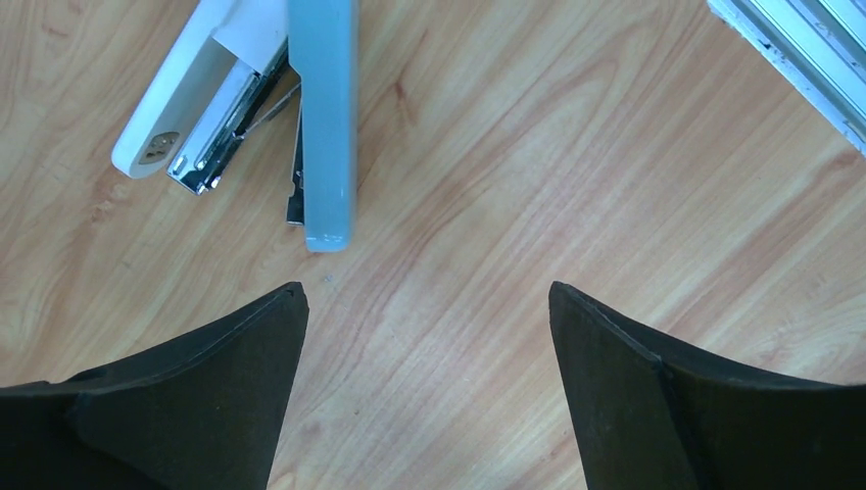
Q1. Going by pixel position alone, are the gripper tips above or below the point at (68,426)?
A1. above

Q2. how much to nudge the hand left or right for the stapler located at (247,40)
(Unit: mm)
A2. left 58mm

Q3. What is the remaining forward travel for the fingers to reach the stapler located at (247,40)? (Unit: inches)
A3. 2.7in

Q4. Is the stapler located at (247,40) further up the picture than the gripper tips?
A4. yes

